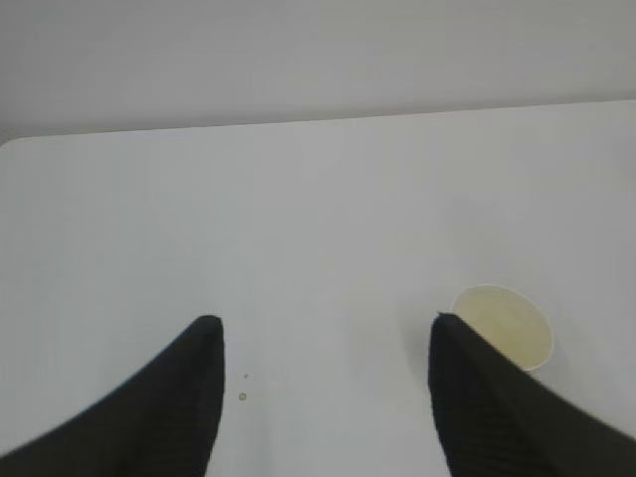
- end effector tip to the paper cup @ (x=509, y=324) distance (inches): 12.0
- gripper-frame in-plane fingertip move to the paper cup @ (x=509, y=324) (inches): 5.7 right; 5.5 down
